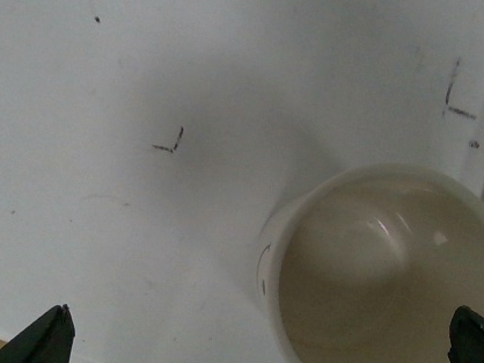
Query: How much more forward travel do the fingers need to be level with the mug? A rough figure will do. Reply in plain English.
Result: I'd say 5 inches.
Query: Give the lateral move that would center the gripper on the mug. A rough figure will do. Reply in plain English.
Result: Roughly 4 inches right for the mug.
